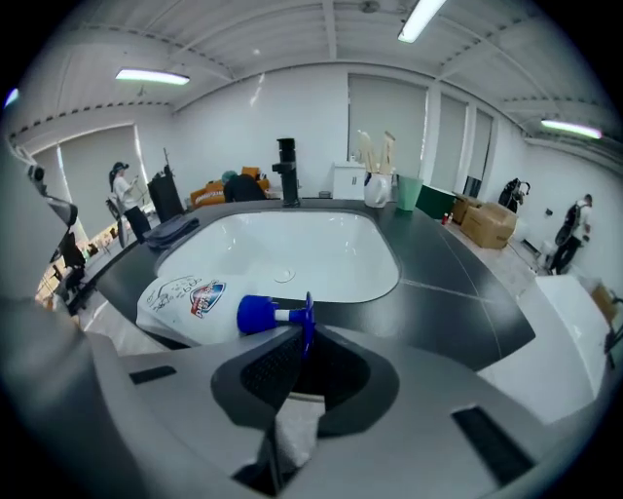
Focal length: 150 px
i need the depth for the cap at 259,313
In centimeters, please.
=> ~11.1 centimetres
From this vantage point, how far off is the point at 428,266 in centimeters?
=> ~18.0 centimetres
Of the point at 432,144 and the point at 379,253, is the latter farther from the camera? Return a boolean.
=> false
